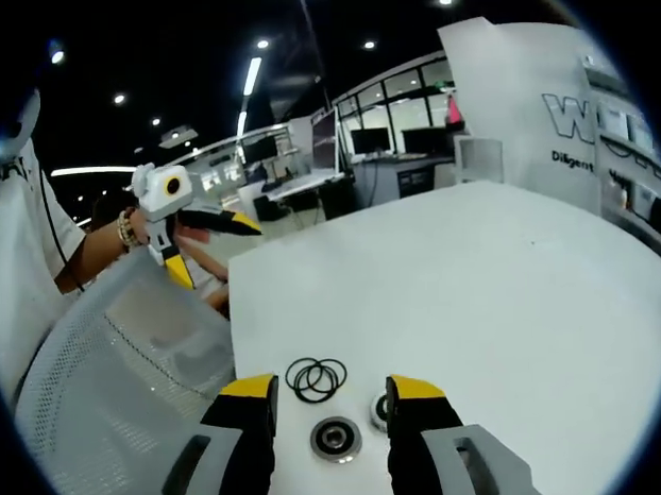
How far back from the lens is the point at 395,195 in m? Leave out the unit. 2.183
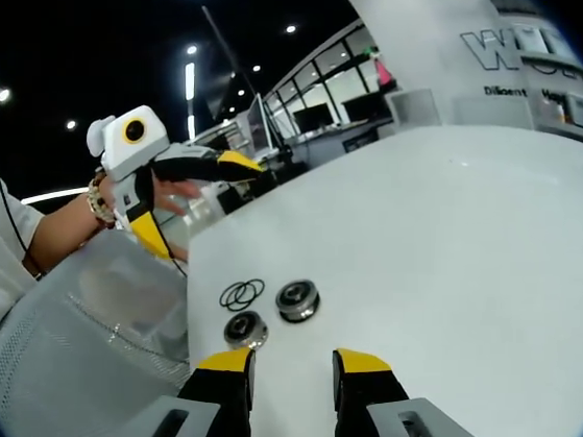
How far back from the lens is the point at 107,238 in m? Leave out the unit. 0.285
